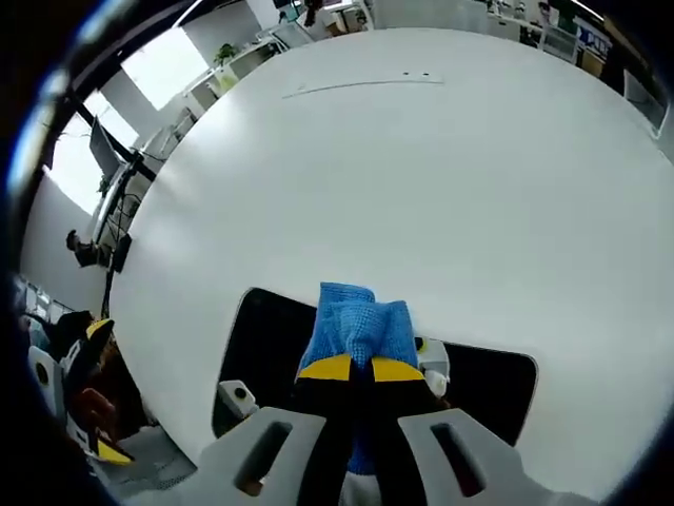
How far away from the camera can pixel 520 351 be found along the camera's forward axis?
0.338 feet

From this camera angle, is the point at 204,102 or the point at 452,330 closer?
the point at 452,330

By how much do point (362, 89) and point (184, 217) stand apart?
0.32m

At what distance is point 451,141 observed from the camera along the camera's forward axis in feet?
0.60

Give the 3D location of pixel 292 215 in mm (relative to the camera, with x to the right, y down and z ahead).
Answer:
(-51, -37, 193)

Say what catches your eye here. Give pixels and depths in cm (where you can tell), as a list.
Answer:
- mirror (265, 337)
- blue cloth (356, 322): 10.7 cm

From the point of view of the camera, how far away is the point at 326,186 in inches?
7.69

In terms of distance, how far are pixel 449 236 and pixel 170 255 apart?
1.087ft

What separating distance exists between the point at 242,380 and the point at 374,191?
190 millimetres

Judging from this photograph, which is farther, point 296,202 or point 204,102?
point 204,102

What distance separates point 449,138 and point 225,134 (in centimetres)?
37.1

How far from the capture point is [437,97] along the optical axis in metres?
0.22

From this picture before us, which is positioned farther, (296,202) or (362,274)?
(296,202)

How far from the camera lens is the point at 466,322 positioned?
12.3cm

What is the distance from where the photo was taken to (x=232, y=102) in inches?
16.17

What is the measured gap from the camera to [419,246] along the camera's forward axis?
152mm

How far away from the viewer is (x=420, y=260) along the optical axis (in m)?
0.15

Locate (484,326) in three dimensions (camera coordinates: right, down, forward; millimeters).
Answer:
(88, 45, 118)
